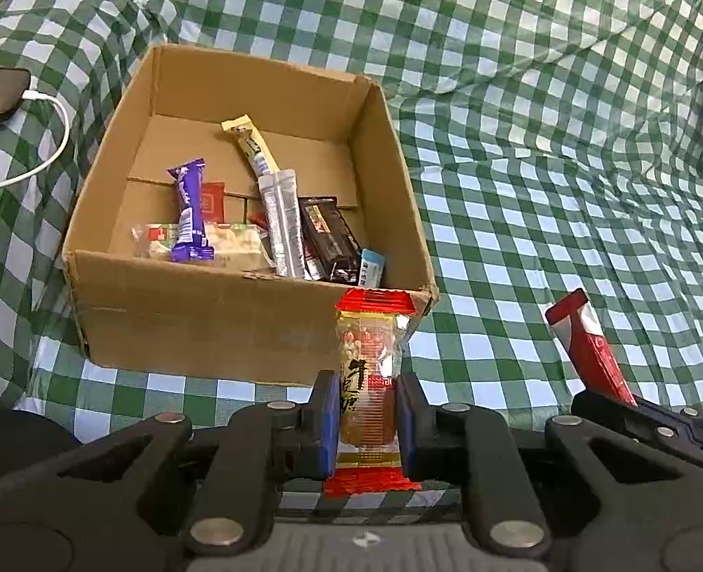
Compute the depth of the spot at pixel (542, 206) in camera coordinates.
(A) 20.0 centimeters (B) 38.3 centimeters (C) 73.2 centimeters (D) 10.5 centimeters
C

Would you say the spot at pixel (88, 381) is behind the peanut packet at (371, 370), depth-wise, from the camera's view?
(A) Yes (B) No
A

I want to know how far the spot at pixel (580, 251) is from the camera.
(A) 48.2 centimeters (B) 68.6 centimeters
B

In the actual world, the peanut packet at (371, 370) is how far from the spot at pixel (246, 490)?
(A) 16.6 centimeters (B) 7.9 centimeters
B

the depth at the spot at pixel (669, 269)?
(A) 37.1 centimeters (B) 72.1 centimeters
B

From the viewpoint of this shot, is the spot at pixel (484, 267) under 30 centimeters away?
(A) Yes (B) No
B

